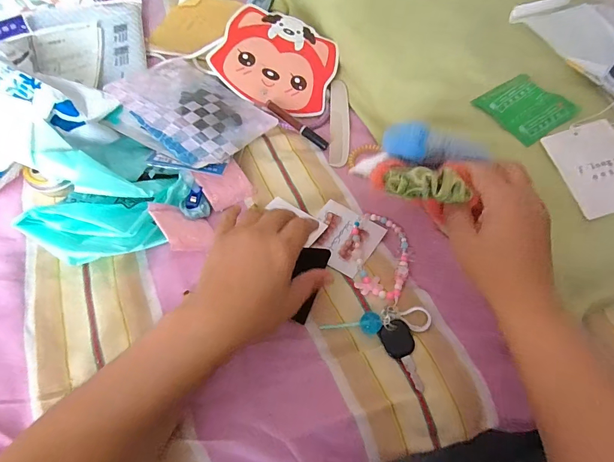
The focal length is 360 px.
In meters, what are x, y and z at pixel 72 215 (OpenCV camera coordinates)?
(-0.237, -0.015, 0.366)

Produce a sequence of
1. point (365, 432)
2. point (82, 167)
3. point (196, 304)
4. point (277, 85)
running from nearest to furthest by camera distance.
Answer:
point (196, 304)
point (365, 432)
point (82, 167)
point (277, 85)

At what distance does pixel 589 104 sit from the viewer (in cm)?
36.6

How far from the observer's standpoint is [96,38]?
0.562 metres

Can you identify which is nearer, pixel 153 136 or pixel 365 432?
pixel 365 432

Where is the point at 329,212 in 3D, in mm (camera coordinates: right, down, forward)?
(26, -21, 409)

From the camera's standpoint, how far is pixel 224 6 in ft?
2.219

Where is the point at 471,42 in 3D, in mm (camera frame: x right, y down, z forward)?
(210, -241, 450)

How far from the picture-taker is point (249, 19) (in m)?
0.516

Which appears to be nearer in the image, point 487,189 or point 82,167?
point 487,189

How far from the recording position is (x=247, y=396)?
30.6 cm

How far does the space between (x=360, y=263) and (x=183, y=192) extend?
21.3 cm

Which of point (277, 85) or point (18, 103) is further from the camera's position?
point (277, 85)

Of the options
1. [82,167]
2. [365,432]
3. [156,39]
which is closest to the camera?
[365,432]

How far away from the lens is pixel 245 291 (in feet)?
0.842

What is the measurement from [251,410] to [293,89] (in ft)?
1.339

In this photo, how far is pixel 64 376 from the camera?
1.036ft

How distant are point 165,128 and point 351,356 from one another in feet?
1.052

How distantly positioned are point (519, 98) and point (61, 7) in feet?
2.385

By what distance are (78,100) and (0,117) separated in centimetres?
7.7

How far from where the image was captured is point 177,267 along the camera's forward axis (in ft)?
1.190

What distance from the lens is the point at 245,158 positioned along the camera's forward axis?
0.464 meters

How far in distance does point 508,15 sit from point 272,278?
490mm
